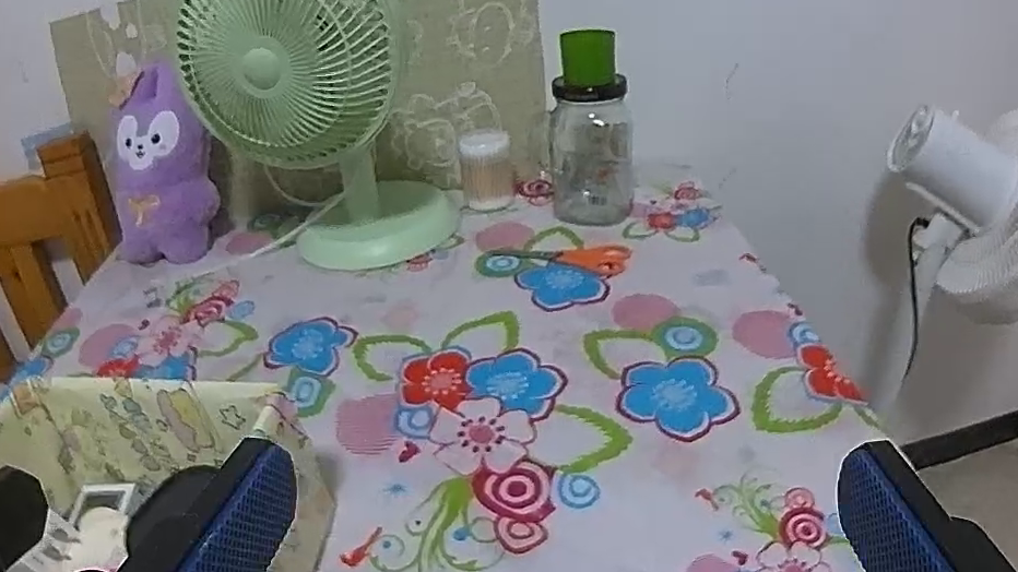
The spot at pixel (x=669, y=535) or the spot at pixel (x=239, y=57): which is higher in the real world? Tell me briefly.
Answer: The spot at pixel (x=239, y=57) is higher.
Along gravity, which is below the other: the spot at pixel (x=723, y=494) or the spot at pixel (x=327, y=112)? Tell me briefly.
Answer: The spot at pixel (x=723, y=494) is lower.
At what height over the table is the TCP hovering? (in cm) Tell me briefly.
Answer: The drop is 20.8 cm.
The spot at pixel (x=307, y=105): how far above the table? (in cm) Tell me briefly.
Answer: Its height is 17.5 cm.
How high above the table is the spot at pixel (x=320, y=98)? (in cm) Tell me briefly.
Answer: It's 17.9 cm up.
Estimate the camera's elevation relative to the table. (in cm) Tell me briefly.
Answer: The camera is at 30.2 cm.
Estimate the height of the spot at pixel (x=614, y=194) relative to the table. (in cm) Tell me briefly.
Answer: Its height is 3.2 cm.
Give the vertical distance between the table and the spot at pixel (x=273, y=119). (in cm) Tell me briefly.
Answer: It's 16.6 cm up.
